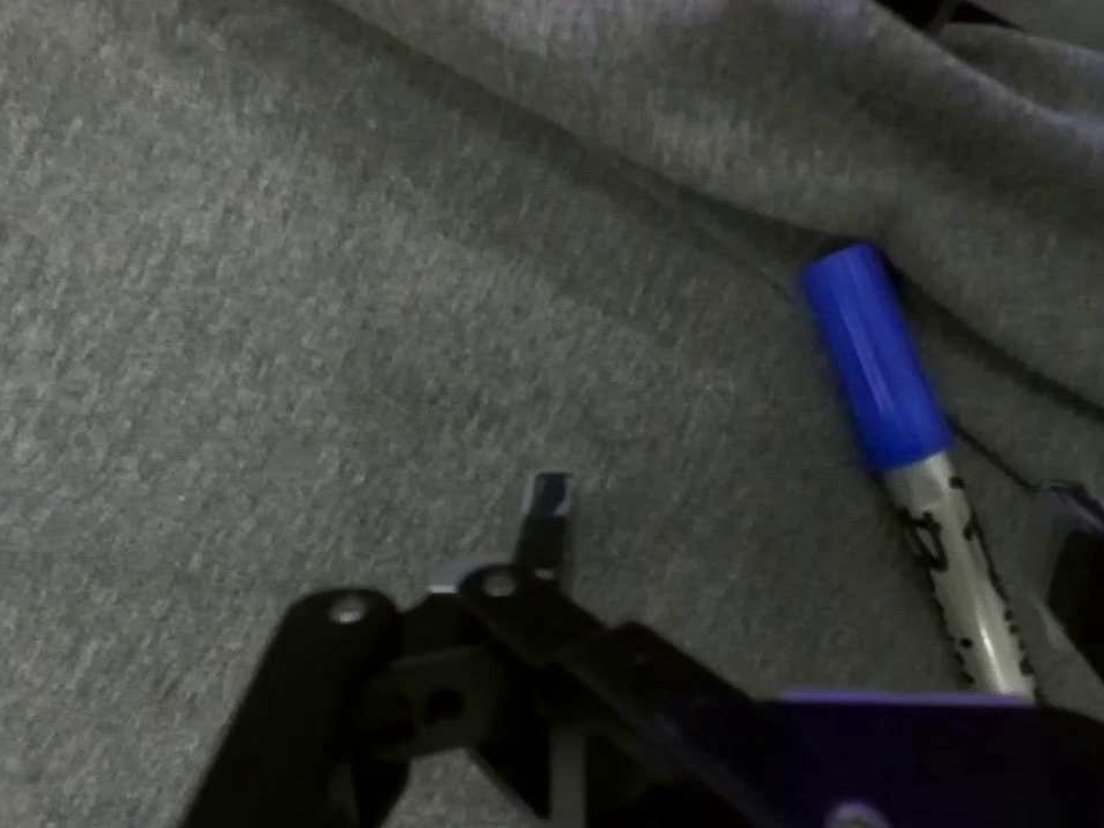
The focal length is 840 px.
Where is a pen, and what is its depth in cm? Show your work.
Pixel: (845, 280)
Edge pixels: (887, 490), (953, 466)
Span in pixels = √((953 − 887)² + (490 − 466)²) = 70 px
Physical span ≈ 1.4 cm
Distance = focal length × physical span ÷ span in pixels = 840 × 1.4 ÷ 70 = 16.8 cm
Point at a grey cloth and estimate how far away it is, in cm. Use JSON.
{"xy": [355, 268], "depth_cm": 18.7}
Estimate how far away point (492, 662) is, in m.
0.110
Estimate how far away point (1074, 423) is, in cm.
18.3
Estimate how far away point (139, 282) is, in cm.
18.5
